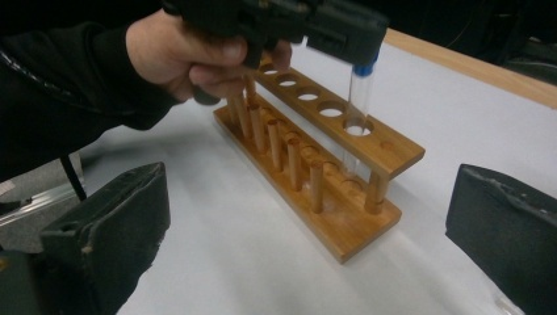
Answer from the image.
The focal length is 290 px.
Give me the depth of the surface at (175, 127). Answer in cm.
37.2 centimeters
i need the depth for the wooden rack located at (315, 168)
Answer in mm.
205 millimeters
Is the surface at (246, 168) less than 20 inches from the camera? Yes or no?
yes
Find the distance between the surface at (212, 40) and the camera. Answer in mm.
184 millimeters
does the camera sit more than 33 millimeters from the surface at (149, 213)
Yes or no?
yes
